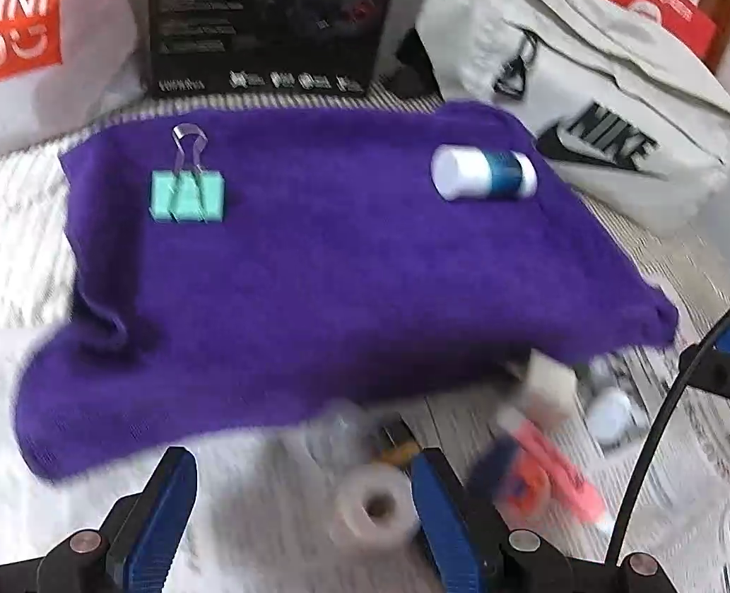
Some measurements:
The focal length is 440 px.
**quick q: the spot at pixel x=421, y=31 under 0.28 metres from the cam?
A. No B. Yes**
A

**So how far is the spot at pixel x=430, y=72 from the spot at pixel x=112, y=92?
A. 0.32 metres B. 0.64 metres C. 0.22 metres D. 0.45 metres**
A

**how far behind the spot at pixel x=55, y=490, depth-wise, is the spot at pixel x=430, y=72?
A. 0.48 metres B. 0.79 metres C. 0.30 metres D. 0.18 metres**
C

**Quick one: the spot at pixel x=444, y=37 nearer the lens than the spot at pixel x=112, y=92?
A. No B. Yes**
A

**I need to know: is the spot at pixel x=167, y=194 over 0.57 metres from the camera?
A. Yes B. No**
B

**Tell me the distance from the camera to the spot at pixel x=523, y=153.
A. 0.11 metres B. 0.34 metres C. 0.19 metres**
B

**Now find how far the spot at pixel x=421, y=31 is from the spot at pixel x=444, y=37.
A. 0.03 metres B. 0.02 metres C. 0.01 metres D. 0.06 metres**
A

